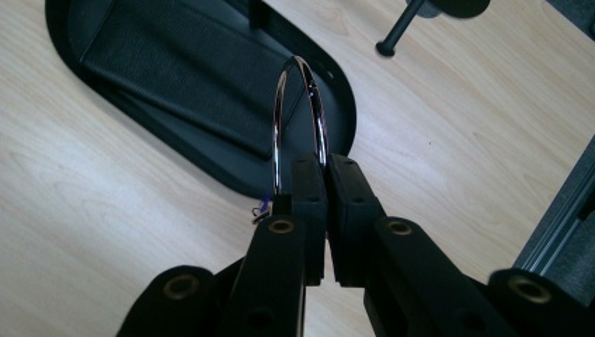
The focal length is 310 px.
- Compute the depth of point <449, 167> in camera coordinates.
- 33.0 centimetres from the camera.
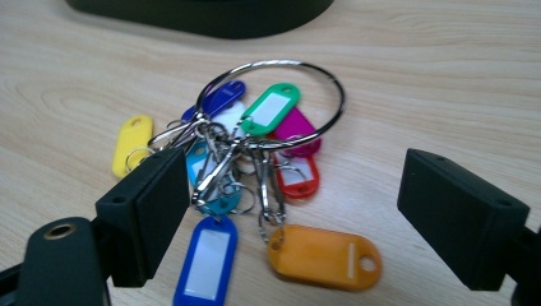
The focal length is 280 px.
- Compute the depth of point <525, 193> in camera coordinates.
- 12.6 centimetres from the camera.
